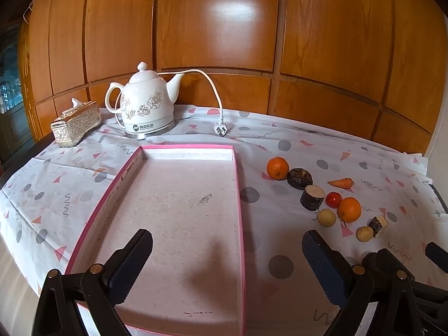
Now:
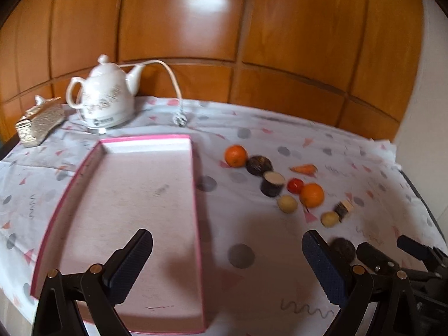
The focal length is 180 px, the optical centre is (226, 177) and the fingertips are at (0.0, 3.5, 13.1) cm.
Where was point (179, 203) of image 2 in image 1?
[223, 212]
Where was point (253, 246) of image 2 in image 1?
[292, 257]
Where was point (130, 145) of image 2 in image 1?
[172, 153]
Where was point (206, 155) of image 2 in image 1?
[248, 166]
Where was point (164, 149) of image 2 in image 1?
[207, 158]
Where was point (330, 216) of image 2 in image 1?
[365, 231]
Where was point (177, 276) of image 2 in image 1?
[217, 284]
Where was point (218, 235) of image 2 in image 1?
[260, 246]
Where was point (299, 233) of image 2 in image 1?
[336, 247]
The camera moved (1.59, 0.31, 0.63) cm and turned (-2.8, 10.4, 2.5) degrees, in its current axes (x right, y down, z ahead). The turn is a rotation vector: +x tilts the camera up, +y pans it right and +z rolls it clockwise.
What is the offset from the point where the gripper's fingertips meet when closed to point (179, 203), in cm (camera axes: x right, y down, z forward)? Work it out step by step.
In image 1: (223, 212)
Lens distortion: too large to triangulate
Depth ~ 22.9 cm
Right of the camera ~ -6.2 cm
Down from the camera ~ 3.4 cm
From the fingertips = (right, down, depth) - fingertips = (-6.2, 3.4, 22.9) - (0.0, 3.5, 13.1) = (-6.2, -0.1, 9.8) cm
Between the fingers? no
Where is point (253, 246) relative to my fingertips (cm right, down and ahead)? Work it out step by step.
In image 1: (292, 257)
Lens distortion: too large to triangulate
Depth ~ 19.7 cm
Right of the camera ~ 3.1 cm
Down from the camera ~ 8.0 cm
From the fingertips = (right, down, depth) - fingertips = (3.1, 8.0, 19.7) - (0.0, 3.5, 13.1) = (3.1, 4.5, 6.6) cm
Between the fingers? no
